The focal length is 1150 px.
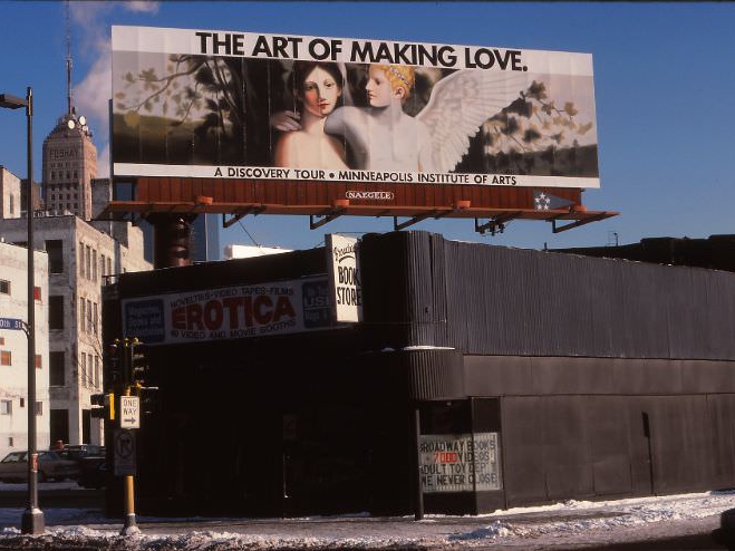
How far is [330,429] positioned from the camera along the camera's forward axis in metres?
28.5

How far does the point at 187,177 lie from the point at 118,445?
12.3 meters

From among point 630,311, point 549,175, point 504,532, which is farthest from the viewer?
point 549,175

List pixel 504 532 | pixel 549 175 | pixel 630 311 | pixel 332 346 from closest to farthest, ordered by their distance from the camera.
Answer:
pixel 504 532
pixel 332 346
pixel 630 311
pixel 549 175

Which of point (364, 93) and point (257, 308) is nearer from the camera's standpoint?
point (257, 308)

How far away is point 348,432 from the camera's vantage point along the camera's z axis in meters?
28.2

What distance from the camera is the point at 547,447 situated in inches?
1181

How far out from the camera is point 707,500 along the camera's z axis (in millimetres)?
29808

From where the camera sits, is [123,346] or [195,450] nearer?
[123,346]

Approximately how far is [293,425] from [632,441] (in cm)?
1017

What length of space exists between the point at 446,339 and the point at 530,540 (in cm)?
696

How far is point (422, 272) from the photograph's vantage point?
27576 mm

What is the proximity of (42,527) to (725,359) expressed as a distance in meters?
21.9

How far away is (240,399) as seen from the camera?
29.7 meters

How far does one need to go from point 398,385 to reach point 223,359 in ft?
18.9

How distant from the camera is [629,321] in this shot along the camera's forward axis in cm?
3343

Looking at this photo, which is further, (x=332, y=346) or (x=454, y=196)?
(x=454, y=196)

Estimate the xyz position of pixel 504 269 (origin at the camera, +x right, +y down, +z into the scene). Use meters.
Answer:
(3.56, -0.16, 29.87)

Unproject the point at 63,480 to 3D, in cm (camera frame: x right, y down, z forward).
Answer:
(-1386, 932, 5187)

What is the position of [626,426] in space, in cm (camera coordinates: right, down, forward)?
(730, 426, 3258)

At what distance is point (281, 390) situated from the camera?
1143 inches

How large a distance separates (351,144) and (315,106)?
1.76 meters

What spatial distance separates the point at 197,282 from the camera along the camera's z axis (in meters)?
30.7
